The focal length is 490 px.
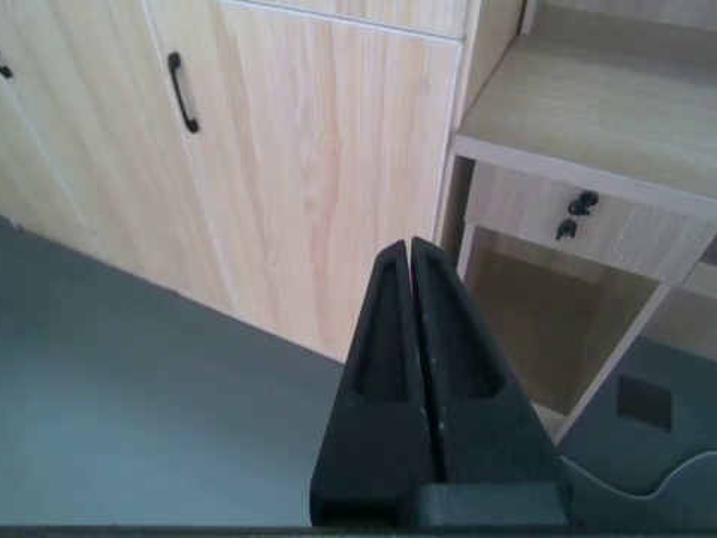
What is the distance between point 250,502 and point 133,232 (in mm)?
639

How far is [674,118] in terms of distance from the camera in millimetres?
652

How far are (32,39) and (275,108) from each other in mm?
459

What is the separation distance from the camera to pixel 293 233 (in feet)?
2.89

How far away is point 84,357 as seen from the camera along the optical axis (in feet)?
3.89

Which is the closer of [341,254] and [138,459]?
[341,254]

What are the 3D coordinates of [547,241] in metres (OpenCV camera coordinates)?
(0.270, -0.038, 0.691)

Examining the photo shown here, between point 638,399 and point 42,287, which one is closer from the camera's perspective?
point 638,399

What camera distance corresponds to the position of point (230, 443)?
1.06 metres

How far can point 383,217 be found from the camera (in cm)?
76.8

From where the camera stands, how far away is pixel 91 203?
1.09 meters

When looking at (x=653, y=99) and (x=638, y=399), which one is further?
(x=638, y=399)

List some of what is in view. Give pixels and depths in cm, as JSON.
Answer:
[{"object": "grey floor", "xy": [105, 404], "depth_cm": 111.0}, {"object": "cabinet doors", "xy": [315, 150], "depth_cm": 73.0}]

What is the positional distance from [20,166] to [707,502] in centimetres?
166.0

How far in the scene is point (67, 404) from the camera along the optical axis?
3.640ft

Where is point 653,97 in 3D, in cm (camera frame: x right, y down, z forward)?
(41.6, -24.0, 68.4)

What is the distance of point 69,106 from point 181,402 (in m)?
0.66

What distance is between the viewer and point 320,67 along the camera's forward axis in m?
0.64
